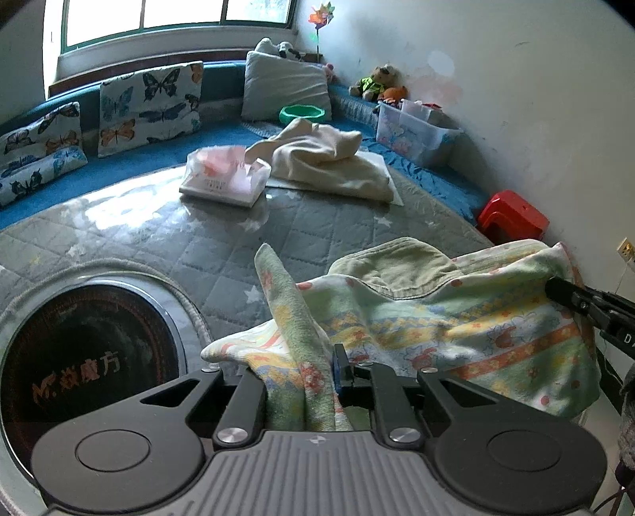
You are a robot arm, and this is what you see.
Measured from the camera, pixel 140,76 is 109 cm away.
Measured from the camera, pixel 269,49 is 153 cm away.
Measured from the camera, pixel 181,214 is 37 cm away.
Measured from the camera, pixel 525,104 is 102 cm away.
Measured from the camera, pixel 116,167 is 108 cm away.
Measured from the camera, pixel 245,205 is 40 cm away.
